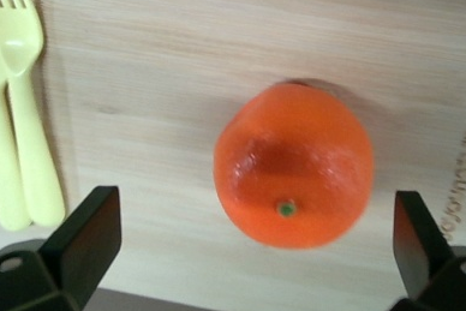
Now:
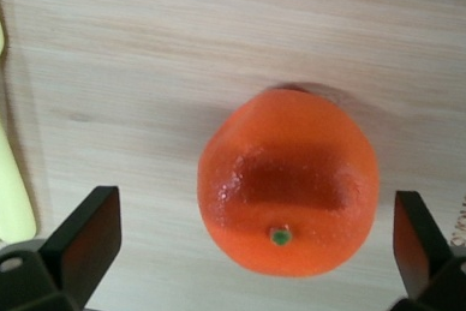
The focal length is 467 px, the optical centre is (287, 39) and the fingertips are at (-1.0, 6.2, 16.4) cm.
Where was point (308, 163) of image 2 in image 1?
[310, 145]
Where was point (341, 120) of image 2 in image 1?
[341, 112]
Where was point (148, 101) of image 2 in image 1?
[169, 95]
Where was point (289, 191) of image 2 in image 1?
[295, 170]
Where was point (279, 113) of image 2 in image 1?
[285, 103]
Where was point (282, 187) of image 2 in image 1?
[288, 166]
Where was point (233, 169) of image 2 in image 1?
[246, 150]
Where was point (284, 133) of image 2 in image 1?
[290, 120]
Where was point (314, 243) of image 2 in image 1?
[315, 215]
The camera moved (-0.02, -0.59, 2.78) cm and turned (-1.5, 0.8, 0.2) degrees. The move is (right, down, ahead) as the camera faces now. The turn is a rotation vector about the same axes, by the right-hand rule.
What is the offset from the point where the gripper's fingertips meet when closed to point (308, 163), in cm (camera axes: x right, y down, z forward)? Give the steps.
In image 1: (310, 145)
Lens distortion: small
Corrected for the turn = (310, 145) rotated by (1.5, -0.8, -0.2) degrees = (304, 132)
Parallax in y = 132 - 163 = -31 px
Pixels from centre = 132 - 39 = 93 px
Depth = (focal length × move down - pixels from centre × move ahead) / parallax = (467 × (-0.59) - 93 × 2.78) / (-31) = (-275.53 - 258.54) / (-31) = -534.07 / (-31) = 17.2 cm
Right of the camera = (x - centre x) × depth / focal length = (308 - 287) × 17.2 / 467 = 0.8 cm
Down from the camera = (y - centre y) × depth / focal length = (163 - 39) × 17.2 / 467 = 4.6 cm
From the fingertips = (right, down, depth) - fingertips = (0.8, 4.6, 17.2) - (-1.0, 6.2, 16.4) = (1.8, -1.6, 0.8) cm
Between the fingers? maybe
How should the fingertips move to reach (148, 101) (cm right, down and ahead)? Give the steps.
In image 1: (169, 95)
Lens distortion: small
Corrected for the turn = (169, 95) rotated by (1.5, -0.8, -0.2) degrees = (163, 83)
Parallax in y = 83 - 101 = -18 px
Pixels from centre = 83 - 39 = 44 px
Depth = (focal length × move down - pixels from centre × move ahead) / parallax = (467 × (-0.59) - 44 × 2.78) / (-18) = (-275.53 - 122.32) / (-18) = -397.85 / (-18) = 22.1 cm
Right of the camera = (x - centre x) × depth / focal length = (148 - 287) × 22.1 / 467 = -6.6 cm
Down from the camera = (y - centre y) × depth / focal length = (101 - 39) × 22.1 / 467 = 2.9 cm
From the fingertips = (right, down, depth) - fingertips = (-6.6, 2.9, 22.1) - (-1.0, 6.2, 16.4) = (-5.6, -3.3, 5.7) cm
Between the fingers? no
